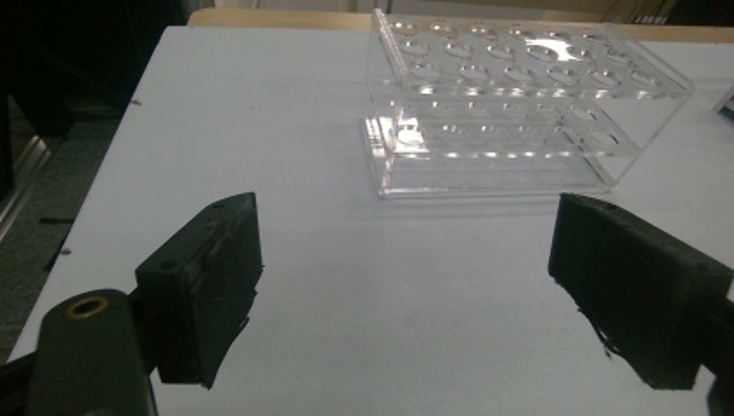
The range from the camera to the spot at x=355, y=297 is 17.1 centimetres.
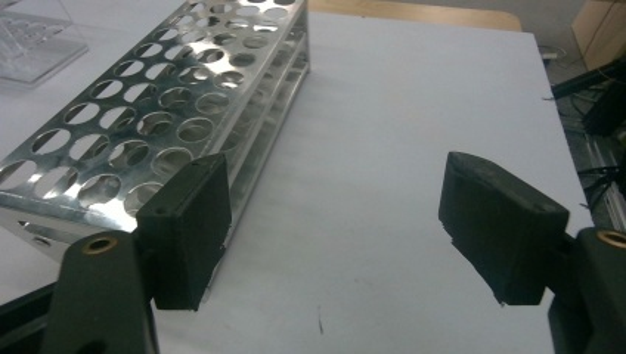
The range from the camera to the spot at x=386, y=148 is 25.9 centimetres.
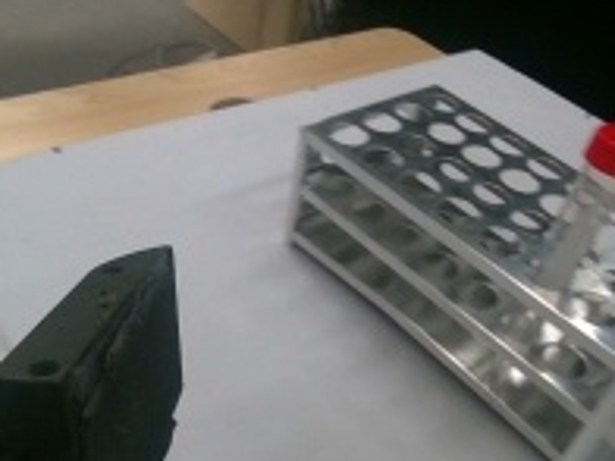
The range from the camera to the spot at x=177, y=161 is 42.0 centimetres.
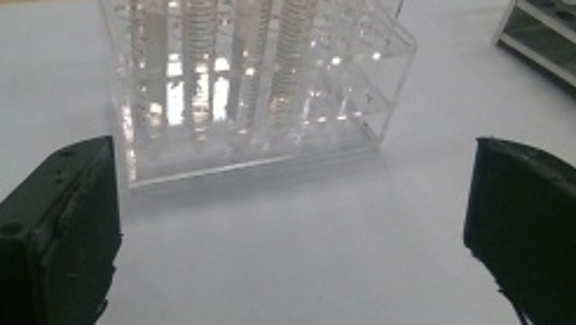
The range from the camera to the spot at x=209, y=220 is 25.7 centimetres.
